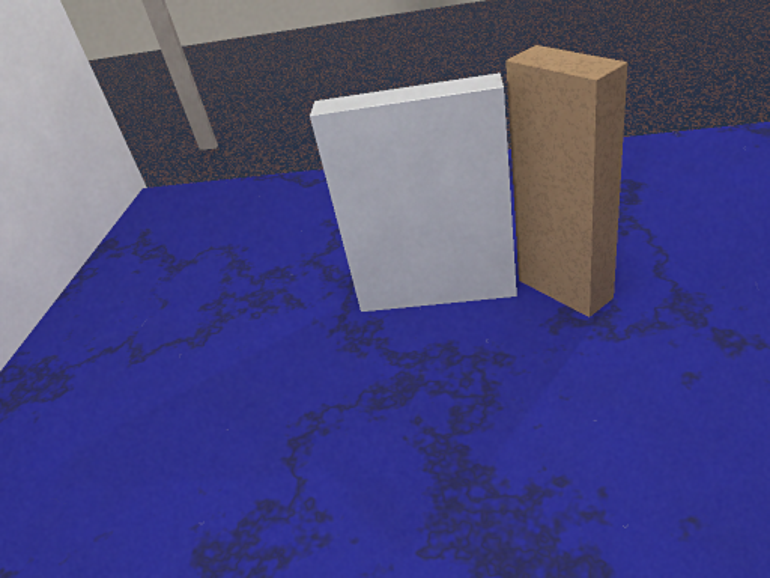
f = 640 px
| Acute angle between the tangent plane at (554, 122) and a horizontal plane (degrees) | 90 degrees |
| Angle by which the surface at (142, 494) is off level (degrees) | 0 degrees |
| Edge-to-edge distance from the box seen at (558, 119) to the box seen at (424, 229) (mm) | 5 mm |
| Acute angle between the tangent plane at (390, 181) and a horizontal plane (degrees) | 90 degrees |
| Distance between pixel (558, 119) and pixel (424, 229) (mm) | 168 mm |
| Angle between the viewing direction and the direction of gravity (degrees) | 52 degrees |
